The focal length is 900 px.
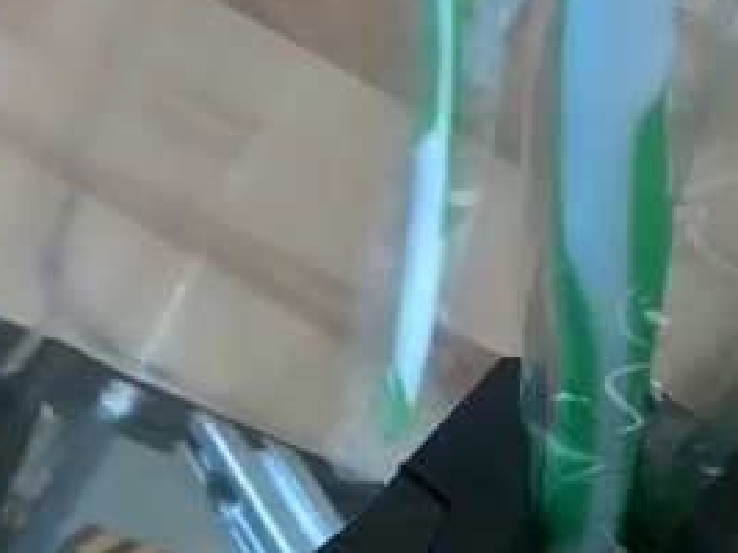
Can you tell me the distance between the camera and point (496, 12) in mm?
156

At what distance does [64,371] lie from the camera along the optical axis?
0.23m

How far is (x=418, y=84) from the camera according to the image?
0.17 m

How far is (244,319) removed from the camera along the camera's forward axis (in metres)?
0.21

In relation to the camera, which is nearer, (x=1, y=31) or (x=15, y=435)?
(x=1, y=31)

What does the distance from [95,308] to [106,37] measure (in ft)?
0.22

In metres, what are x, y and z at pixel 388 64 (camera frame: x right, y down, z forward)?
(0.004, -0.040, 0.170)

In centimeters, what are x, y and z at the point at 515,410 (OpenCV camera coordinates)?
(1.5, 1.3, 8.7)

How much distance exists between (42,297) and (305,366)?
0.202ft

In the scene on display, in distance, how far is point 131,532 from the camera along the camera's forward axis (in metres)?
0.24

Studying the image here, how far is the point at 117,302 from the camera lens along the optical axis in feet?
0.70

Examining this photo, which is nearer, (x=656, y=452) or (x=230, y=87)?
(x=656, y=452)

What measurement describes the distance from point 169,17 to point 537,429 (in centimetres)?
12.3

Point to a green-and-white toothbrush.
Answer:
(606,175)

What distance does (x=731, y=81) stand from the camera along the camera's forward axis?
16.3 centimetres

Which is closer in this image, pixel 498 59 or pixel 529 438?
pixel 529 438

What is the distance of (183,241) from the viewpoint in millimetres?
202

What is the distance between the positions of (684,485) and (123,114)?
0.481 feet
